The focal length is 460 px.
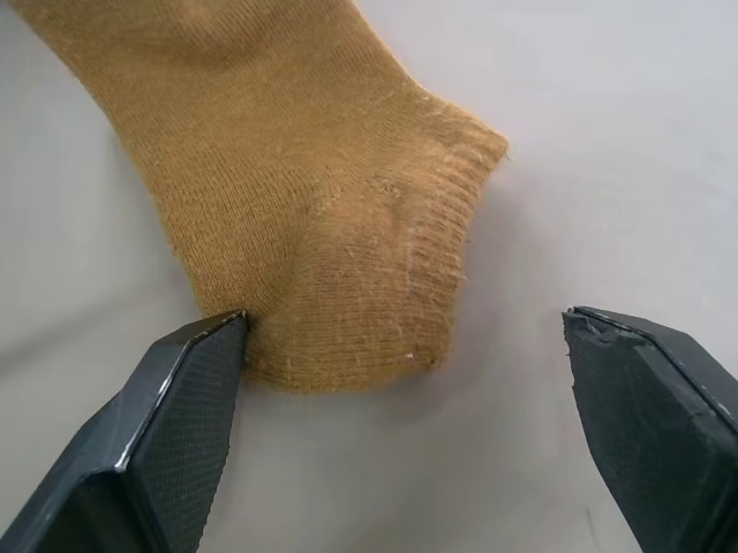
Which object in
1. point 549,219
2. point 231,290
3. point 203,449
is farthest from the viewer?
point 549,219

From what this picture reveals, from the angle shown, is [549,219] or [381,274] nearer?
[381,274]

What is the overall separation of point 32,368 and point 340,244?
73 millimetres

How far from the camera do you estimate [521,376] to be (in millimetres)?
103

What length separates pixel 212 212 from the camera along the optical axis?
0.336 ft

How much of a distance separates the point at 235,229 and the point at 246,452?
4.8 centimetres

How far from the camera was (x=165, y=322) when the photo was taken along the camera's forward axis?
0.10 m

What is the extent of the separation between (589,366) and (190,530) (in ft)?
0.24

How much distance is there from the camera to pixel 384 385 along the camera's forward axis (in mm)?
99

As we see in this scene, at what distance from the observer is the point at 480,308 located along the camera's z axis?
0.358 ft

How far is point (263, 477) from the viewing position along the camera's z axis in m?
0.09

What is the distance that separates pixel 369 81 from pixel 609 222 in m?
0.07

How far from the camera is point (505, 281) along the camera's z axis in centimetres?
11.3

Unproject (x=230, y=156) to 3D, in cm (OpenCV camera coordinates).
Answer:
(-3.2, -2.9, 10.8)

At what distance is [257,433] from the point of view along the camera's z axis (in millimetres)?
96

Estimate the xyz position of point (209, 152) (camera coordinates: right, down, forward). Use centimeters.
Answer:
(-3.7, -3.0, 10.8)

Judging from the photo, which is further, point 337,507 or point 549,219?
point 549,219

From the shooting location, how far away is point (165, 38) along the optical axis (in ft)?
0.37

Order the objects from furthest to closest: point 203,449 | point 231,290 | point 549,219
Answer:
point 549,219 > point 231,290 > point 203,449

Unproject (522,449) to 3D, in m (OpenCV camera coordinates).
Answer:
(0.034, 0.037, 0.096)

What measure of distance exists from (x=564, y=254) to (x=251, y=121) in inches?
3.42

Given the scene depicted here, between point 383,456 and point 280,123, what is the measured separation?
0.08 metres
